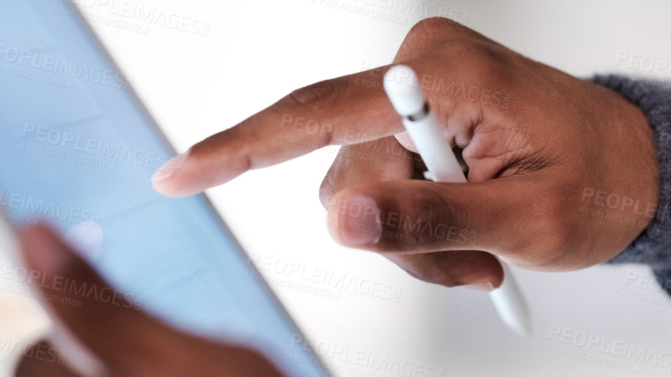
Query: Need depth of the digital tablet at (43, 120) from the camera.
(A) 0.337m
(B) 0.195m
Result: A
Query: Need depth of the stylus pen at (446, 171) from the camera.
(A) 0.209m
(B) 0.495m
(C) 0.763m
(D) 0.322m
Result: D
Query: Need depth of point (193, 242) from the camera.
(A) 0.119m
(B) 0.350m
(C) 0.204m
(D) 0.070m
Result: B
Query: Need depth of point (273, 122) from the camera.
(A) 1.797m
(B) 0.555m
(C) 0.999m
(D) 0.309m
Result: D
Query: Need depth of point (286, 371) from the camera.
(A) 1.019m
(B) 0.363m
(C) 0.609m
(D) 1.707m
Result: B
